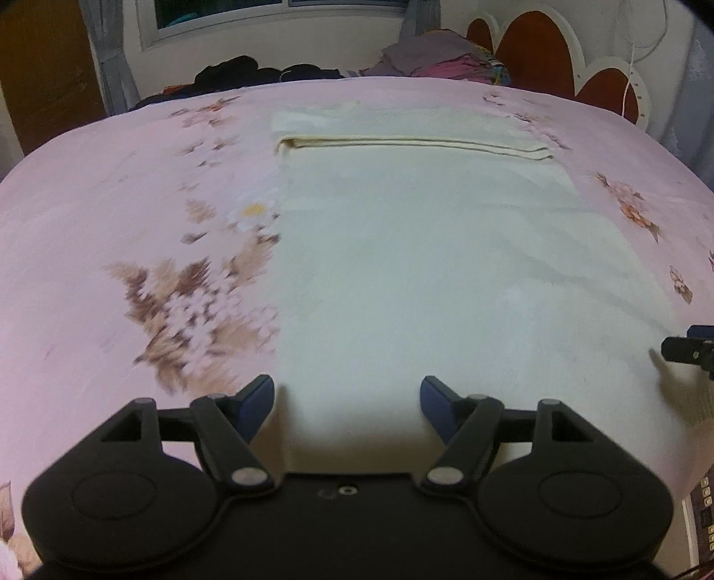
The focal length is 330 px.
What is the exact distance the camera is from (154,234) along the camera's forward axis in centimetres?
26.9

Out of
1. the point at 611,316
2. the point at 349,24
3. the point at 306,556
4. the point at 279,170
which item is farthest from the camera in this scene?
the point at 349,24

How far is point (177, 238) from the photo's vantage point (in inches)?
10.42

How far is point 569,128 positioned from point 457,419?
73.1 cm

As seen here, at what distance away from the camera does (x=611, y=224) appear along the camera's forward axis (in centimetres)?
29.9

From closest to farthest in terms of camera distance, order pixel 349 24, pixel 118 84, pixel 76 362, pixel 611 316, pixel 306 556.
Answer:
1. pixel 306 556
2. pixel 76 362
3. pixel 611 316
4. pixel 118 84
5. pixel 349 24

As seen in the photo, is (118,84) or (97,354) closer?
(97,354)

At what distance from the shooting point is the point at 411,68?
1341 millimetres

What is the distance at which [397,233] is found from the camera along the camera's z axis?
0.27 metres

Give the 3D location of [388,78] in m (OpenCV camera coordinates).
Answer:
(0.089, -0.502, 0.616)

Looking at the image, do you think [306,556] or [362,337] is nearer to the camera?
[306,556]

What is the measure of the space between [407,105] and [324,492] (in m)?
0.58

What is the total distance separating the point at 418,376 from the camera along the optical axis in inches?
7.28

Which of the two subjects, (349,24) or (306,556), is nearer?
(306,556)

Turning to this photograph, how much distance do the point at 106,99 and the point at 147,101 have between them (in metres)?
0.87

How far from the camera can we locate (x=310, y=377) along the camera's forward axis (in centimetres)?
18.6

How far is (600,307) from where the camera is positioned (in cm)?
21.7

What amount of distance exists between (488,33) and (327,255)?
210.6cm

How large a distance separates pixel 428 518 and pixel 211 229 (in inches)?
11.03

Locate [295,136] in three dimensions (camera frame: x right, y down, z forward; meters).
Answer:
(-0.064, -0.197, 0.357)

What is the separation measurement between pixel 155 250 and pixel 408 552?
292mm

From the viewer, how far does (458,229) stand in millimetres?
273

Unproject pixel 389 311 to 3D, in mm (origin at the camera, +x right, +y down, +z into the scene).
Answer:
(27, 6, 215)
